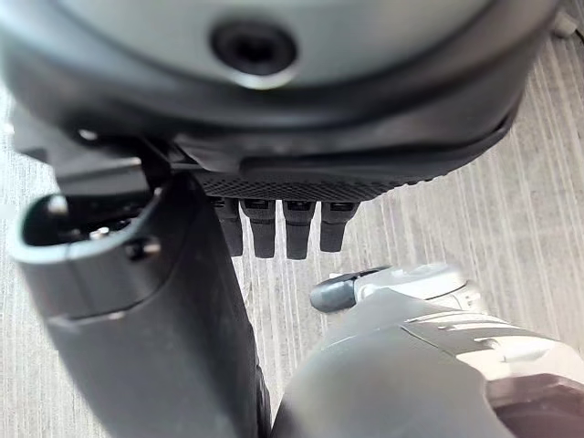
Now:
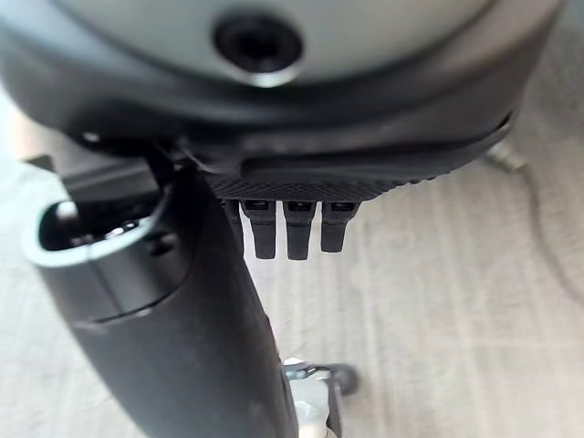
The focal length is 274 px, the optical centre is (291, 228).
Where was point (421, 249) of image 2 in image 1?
hidden
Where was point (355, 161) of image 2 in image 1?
on the gripper
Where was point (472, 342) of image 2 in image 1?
[519, 222]
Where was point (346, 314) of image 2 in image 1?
[384, 215]
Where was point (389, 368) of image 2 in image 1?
[432, 258]
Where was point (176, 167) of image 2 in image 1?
on the gripper
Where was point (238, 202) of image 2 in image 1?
on the gripper
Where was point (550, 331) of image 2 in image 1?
out of view
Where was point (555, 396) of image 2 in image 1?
out of view
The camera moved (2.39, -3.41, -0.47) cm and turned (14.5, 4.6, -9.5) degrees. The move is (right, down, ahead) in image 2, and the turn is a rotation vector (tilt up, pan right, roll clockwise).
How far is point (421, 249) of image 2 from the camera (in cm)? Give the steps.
In image 1: hidden, so can't triangulate
Depth ≈ 64.0 cm
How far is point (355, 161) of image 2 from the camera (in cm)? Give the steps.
In image 1: it moves with the camera, so can't triangulate
Depth ≈ 6.7 cm
